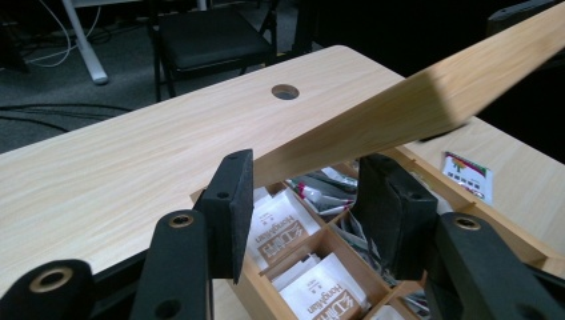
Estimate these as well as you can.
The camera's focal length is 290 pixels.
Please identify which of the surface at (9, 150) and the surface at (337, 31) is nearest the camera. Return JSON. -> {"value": "surface at (9, 150)"}
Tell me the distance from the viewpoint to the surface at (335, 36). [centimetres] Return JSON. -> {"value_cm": 153.7}
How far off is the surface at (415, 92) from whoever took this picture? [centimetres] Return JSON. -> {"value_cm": 6.2}
